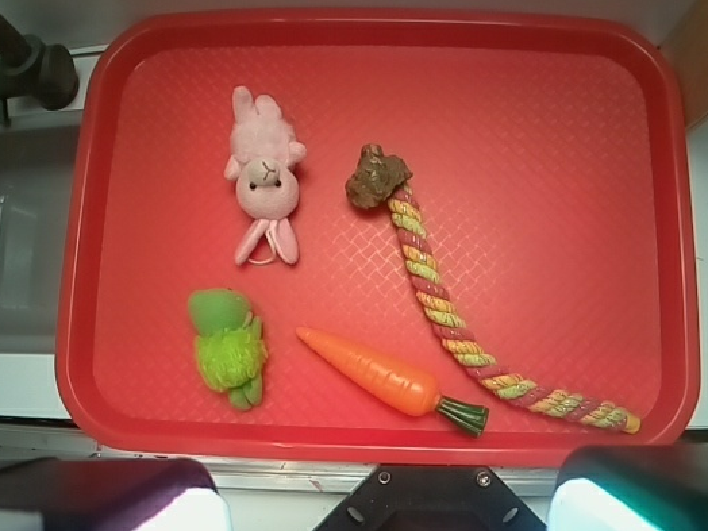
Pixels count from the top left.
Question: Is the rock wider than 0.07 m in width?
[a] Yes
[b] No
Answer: [b]

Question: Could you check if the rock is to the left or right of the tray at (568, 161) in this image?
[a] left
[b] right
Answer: [a]

